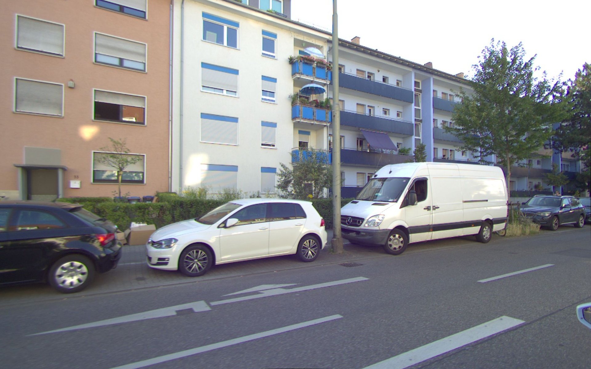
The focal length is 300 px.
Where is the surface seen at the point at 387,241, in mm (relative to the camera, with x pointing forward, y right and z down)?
(8265, 2464, 1438)

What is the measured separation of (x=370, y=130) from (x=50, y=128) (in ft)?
66.2

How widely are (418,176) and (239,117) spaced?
12.8 meters

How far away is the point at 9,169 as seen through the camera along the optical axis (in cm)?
1336

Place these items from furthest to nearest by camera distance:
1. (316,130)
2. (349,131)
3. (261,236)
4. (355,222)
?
(349,131) > (316,130) > (355,222) > (261,236)

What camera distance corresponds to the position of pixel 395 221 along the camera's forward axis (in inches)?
325

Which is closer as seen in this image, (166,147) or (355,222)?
(355,222)

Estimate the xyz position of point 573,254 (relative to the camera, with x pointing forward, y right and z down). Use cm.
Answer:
(744, 678, 159)

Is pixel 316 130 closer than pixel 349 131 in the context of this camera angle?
Yes

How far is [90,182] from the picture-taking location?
14.8m

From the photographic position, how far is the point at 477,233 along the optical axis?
10381mm

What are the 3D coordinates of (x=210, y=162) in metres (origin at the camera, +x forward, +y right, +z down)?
(17.79, -5.10, -1.37)

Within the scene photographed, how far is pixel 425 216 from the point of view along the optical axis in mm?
8914

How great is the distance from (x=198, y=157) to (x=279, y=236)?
12102 millimetres

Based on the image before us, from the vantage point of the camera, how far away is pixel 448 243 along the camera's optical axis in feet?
31.5

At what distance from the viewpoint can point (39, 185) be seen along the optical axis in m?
14.0

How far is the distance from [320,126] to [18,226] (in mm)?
19025

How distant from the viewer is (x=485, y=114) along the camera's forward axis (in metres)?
12.1

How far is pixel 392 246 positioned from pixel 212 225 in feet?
16.0

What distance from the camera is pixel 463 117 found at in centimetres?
1278

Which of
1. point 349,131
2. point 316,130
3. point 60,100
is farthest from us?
point 349,131

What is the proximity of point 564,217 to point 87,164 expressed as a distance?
76.4ft

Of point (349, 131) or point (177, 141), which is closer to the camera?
point (177, 141)
